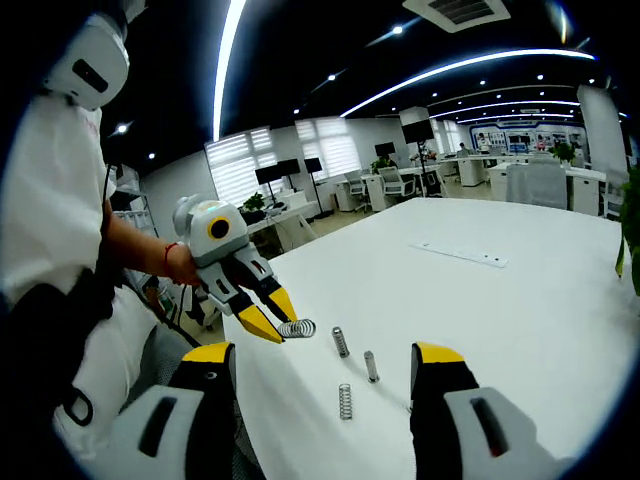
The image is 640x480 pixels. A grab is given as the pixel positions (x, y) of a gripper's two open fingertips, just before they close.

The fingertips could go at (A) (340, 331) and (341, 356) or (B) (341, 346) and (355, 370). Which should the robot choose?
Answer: A

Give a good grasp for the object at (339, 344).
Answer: [[333, 353], [346, 333]]

